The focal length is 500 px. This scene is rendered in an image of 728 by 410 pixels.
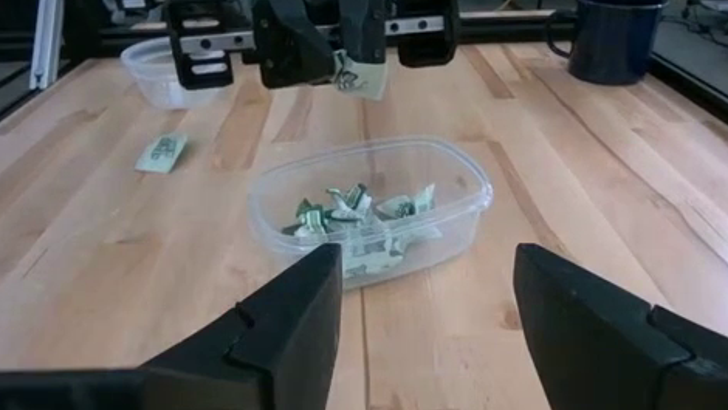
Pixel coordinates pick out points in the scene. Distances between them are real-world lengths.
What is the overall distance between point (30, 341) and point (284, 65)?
20.2cm

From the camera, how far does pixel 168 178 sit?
16.57 inches

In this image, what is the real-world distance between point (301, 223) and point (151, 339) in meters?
0.110

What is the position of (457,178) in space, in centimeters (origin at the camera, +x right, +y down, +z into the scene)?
(6.5, -1.8, 34.5)

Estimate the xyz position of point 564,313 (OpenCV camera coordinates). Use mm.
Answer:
(34, 18, 82)

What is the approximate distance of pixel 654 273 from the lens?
0.989 feet

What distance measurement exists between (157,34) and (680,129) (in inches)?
25.95

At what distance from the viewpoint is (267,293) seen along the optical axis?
8.1 centimetres

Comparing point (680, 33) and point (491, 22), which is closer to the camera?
point (491, 22)

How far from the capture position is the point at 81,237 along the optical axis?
0.358 meters

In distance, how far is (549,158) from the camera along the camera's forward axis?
1.385 feet

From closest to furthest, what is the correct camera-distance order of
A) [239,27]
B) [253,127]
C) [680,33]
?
[239,27] < [253,127] < [680,33]

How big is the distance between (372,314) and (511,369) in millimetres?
81

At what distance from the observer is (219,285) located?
313 millimetres

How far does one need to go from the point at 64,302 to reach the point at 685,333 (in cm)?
32.8

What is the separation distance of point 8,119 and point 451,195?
46.7 centimetres

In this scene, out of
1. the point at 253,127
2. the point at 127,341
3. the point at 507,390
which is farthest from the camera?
the point at 253,127

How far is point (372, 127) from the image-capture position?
0.486 meters

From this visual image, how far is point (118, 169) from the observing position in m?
0.436

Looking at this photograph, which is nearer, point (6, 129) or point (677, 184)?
point (677, 184)

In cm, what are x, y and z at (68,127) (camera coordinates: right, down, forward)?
(-29.2, -7.7, 51.0)

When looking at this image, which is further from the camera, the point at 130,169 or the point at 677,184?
the point at 130,169

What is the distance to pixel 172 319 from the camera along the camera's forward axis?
11.50 inches
